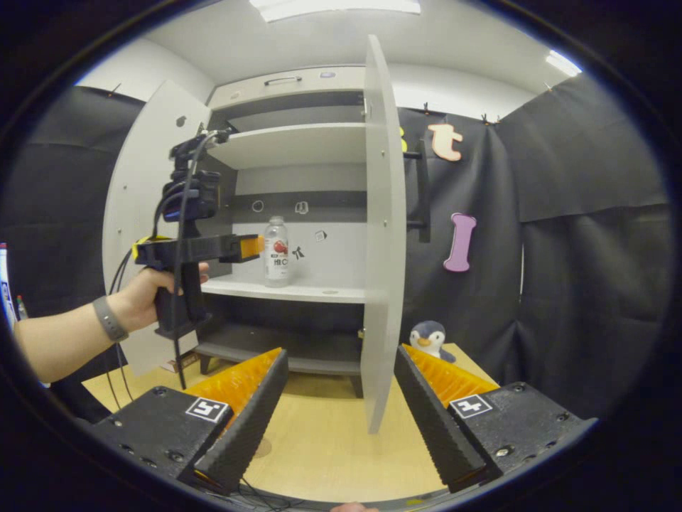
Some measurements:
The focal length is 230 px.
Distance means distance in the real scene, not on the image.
[INFO] direct distance the point at x=310, y=341–the point at x=159, y=247: 24.3 inches
[INFO] measured depth of the bottle seen at x=276, y=251: 22.0 inches
[INFO] the toy penguin seen at x=432, y=339 depth: 22.7 inches
[INFO] distance between the toy penguin seen at x=432, y=339 and the bottle seen at x=276, y=251: 20.1 inches
[INFO] the point at x=310, y=341 distance to camera: 26.8 inches
[INFO] nearer to lens (the point at x=159, y=247 / the point at x=476, y=256): The point at x=159, y=247
